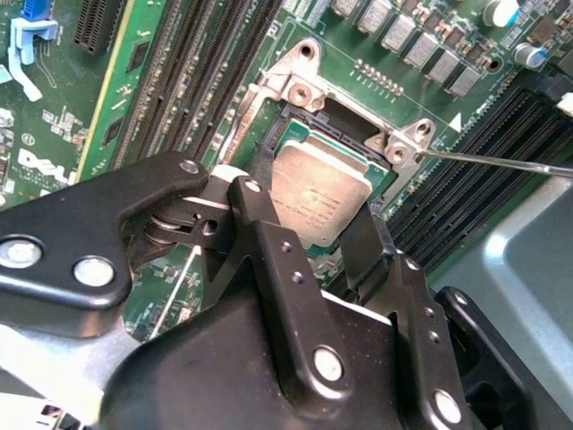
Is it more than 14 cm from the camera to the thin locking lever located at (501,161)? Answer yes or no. no
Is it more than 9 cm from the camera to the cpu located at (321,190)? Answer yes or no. yes
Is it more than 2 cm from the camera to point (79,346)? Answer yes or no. yes
